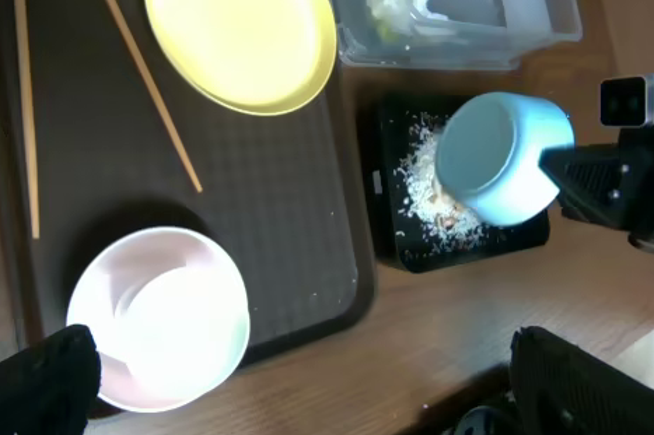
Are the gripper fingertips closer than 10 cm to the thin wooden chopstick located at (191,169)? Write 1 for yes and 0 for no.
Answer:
0
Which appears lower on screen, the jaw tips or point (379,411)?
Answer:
point (379,411)
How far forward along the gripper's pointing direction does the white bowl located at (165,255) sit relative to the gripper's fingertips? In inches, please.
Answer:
approximately 7.8 in
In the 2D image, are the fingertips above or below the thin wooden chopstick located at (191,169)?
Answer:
below
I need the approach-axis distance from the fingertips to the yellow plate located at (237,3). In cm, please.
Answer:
approximately 37.6 cm
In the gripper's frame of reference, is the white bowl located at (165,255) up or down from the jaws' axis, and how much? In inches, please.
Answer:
down by 4.4 in
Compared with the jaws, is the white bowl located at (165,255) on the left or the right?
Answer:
left
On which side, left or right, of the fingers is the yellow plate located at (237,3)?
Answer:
left
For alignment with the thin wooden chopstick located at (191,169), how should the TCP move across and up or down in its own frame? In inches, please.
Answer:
left by 3.6 in; down by 3.0 in
